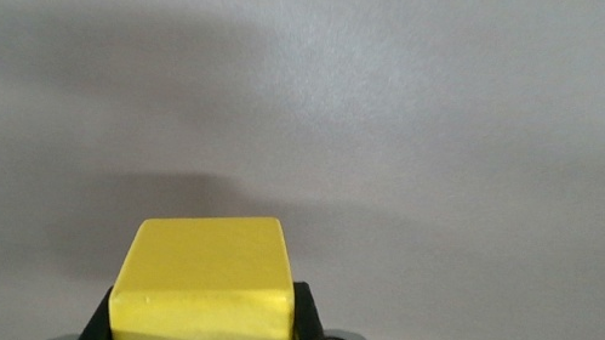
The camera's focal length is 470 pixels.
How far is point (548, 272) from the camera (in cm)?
23.4
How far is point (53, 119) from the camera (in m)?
0.211
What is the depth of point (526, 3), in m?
0.211
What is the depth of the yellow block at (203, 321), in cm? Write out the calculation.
True span ≈ 4.8 cm
Edge pixels: (110, 321), (291, 321)
Apparent span = 291 − 110 = 181 px
Distance from the camera = focal length × true span / apparent span = 470 × 4.8 / 181 = 12.5 cm
